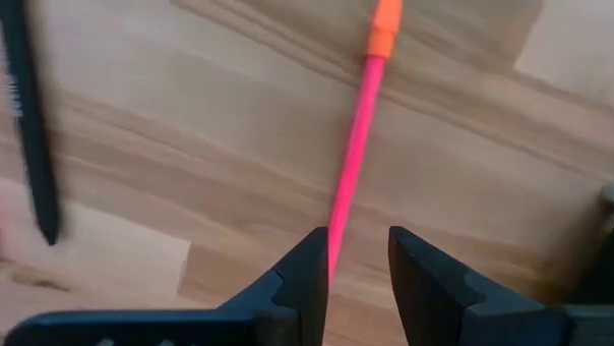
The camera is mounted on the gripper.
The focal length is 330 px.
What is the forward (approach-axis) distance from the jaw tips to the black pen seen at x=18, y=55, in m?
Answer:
0.057 meters
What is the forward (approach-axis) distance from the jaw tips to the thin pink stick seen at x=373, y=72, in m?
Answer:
0.055 meters
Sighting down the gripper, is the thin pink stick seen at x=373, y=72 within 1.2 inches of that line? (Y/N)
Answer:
N
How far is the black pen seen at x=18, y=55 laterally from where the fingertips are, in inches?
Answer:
left 5.8 inches
